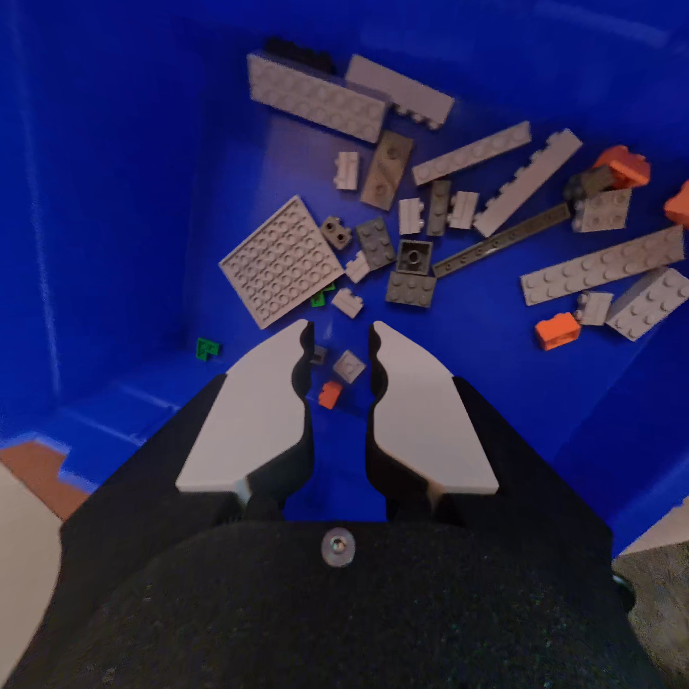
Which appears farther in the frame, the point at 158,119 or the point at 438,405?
the point at 158,119

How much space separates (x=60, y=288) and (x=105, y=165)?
57 millimetres

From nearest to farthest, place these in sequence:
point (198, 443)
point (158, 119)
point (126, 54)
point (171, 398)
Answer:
point (198, 443)
point (126, 54)
point (158, 119)
point (171, 398)

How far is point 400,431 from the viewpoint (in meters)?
0.07

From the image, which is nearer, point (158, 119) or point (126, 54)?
point (126, 54)

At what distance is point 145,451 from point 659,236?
21.1cm

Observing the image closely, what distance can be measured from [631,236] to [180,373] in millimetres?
258

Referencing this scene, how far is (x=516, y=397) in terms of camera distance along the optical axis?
0.17 metres

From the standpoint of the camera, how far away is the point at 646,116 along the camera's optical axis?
109 mm

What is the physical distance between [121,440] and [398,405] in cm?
14.3

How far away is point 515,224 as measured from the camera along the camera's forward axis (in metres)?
0.14

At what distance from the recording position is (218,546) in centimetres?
4.8

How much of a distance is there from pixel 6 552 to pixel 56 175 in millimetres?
316

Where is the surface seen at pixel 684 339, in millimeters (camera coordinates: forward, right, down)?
(135, 157, -2)

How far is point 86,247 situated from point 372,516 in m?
0.19

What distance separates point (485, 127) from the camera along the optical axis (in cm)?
13.3

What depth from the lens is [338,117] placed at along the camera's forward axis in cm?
13.3

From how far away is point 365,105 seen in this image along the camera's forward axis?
0.416ft

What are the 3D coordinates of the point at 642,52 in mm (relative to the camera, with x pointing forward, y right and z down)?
(86, 87, -85)

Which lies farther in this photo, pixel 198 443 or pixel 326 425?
pixel 326 425

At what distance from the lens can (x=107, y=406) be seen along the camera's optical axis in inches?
6.23

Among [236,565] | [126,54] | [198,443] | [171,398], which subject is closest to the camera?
[236,565]

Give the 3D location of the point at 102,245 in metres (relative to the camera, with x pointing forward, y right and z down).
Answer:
(0.137, -0.113, -0.046)
